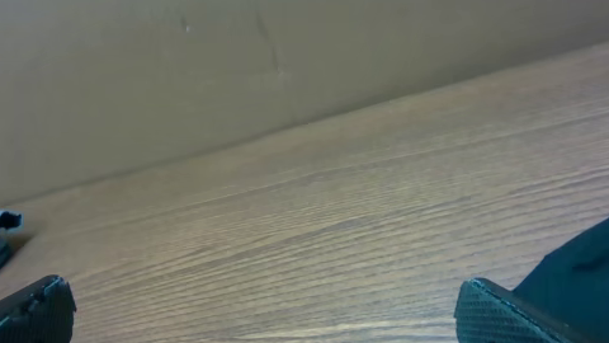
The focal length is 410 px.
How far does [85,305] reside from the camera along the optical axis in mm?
429

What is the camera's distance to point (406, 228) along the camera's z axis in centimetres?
38.0

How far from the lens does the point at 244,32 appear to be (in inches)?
22.16

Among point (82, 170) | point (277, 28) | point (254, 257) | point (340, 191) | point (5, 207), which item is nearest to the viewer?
point (254, 257)

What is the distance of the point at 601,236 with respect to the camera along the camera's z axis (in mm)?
303

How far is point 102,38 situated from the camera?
0.569 m

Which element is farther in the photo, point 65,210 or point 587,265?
point 65,210

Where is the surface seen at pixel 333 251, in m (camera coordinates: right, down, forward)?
(0.026, 0.072, 0.386)

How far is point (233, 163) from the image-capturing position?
60.9 centimetres

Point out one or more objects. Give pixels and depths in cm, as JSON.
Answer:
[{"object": "plain brown cardboard wall", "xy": [241, 35], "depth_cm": 56.5}]

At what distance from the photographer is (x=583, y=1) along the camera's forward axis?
21.21 inches

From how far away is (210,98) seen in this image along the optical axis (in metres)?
0.623

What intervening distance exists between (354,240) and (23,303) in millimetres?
333

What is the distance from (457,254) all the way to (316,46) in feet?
1.153

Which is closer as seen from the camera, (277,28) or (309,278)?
(309,278)

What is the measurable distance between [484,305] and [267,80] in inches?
21.60

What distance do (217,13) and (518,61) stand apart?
0.418 metres

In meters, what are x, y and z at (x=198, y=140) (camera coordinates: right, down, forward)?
(-0.176, -0.052, 0.667)
